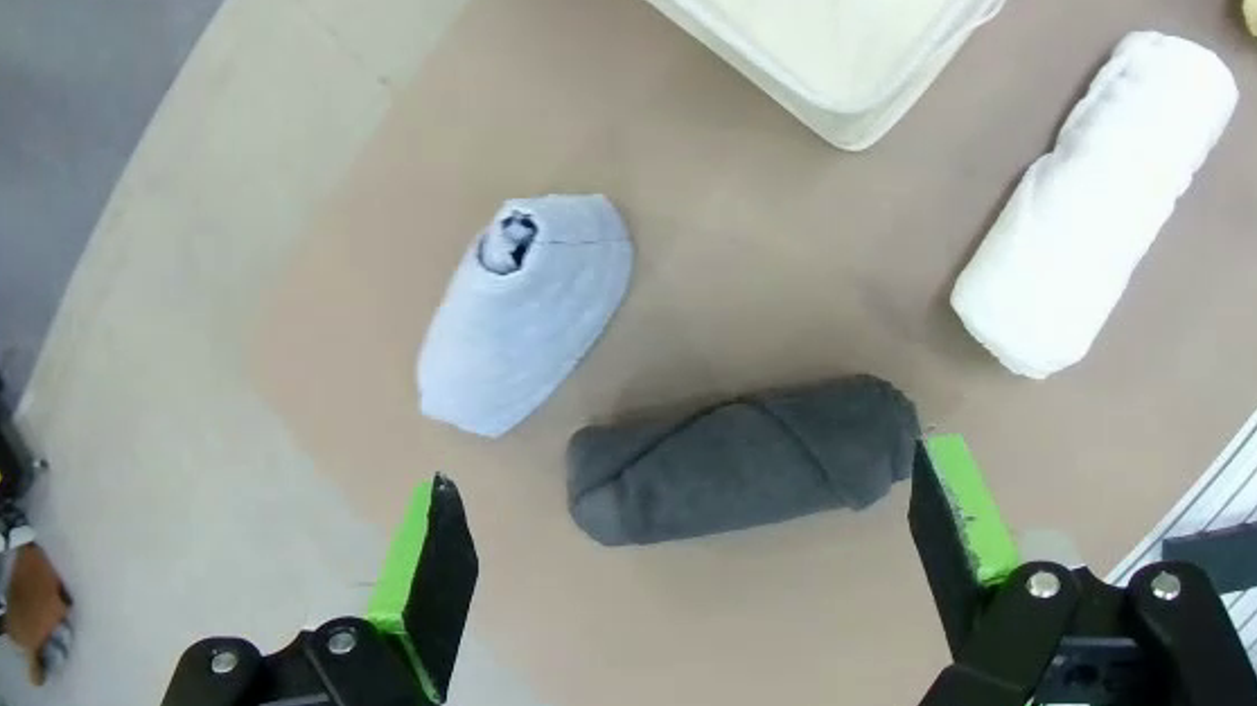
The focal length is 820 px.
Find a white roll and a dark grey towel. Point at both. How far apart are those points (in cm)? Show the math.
White roll: at (1082, 222), depth ≈ 38.2 cm
Dark grey towel: at (786, 454), depth ≈ 43.8 cm
Difference in the image plane ≈ 19.9 cm
Depth difference = 43.8 − 38.2 = 5.6 cm
Straight-line distance = √(difference in the image plane² + depth difference²) = √(19.9² + 5.6²) = 20.7 cm
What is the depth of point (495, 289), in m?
0.368
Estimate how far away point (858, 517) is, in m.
0.494
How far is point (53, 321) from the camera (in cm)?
199.6
